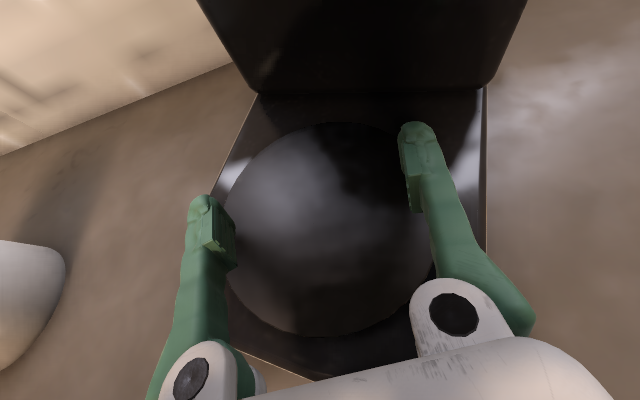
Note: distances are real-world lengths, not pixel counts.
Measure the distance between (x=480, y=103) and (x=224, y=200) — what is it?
0.18m

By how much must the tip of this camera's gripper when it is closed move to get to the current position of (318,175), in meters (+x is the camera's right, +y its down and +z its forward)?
(0.005, -0.005, 0.019)

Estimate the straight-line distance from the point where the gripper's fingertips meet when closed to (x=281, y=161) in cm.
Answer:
4.1

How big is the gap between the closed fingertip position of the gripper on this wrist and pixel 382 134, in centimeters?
6.0

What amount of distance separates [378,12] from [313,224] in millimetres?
117

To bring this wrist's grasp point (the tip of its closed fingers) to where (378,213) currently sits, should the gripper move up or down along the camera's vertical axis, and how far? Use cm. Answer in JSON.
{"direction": "down", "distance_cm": 1.8}

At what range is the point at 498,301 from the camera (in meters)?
0.05

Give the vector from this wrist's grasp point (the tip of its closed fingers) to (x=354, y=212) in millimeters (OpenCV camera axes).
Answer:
(26, 18, 2)

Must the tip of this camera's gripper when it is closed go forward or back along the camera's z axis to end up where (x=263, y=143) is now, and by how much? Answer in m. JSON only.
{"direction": "forward", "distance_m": 0.048}

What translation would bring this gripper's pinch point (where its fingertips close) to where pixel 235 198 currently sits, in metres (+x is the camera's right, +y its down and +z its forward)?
(-0.051, 0.010, 0.028)

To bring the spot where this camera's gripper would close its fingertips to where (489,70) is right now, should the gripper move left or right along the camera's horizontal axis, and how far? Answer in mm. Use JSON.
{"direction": "right", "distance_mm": 103}

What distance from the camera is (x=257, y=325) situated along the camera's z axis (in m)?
0.13

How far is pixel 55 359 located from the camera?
0.19 meters

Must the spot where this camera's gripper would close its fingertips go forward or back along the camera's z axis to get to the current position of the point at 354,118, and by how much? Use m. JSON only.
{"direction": "forward", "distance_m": 0.036}

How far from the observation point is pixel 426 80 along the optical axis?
0.15 m

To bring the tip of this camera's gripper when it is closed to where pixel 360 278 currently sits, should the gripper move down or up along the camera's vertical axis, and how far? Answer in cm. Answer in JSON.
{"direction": "down", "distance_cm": 5.0}

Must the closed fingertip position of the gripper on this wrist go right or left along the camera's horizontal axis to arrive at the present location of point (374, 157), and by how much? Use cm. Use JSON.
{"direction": "right", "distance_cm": 4.0}

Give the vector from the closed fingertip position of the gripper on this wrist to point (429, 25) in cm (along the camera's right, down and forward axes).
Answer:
(6.2, -7.8, -1.3)

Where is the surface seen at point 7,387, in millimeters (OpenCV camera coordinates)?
(-248, 149, 190)

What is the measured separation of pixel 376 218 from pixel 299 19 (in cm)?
12.1
